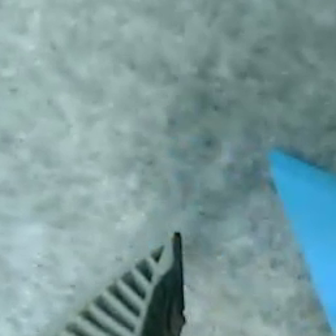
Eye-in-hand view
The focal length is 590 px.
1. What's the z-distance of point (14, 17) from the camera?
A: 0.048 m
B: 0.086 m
B
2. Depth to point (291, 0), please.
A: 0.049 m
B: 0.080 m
B
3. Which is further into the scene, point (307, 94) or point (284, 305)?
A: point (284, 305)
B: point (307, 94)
A
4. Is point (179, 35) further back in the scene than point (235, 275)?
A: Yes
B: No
B
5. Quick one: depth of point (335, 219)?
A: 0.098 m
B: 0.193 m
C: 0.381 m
A
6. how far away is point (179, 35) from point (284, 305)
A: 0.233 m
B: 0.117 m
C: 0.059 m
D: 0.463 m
C
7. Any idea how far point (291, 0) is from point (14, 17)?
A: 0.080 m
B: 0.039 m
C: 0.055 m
B
